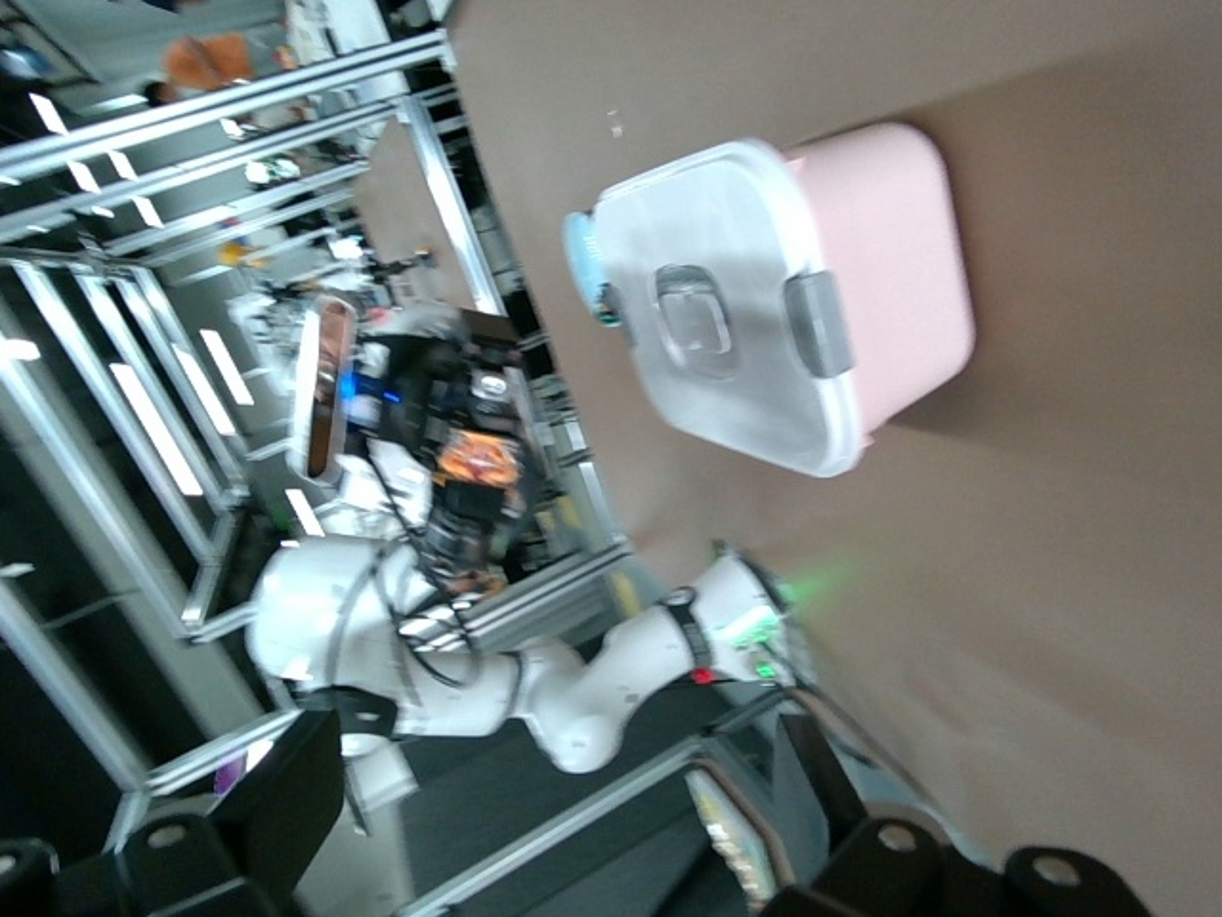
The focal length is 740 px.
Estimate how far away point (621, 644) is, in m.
1.080
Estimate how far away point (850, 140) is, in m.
0.480
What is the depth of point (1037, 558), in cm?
57.4
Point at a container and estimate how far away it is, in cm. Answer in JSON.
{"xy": [776, 300], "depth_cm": 47.5}
